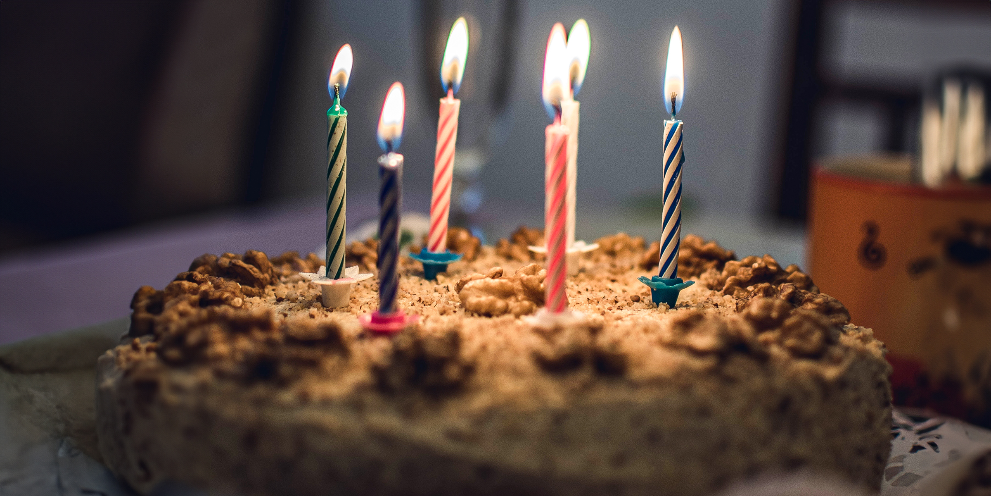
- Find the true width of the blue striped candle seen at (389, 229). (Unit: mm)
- roughly 5 mm
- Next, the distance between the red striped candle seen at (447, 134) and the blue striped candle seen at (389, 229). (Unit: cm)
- Around 6.9 cm.
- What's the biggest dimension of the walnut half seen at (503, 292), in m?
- That's around 0.029 m.
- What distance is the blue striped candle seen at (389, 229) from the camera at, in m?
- 0.328 m from the camera.
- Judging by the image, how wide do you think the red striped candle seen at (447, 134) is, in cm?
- Looks like 0.7 cm.
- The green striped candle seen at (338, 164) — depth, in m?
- About 0.362 m.
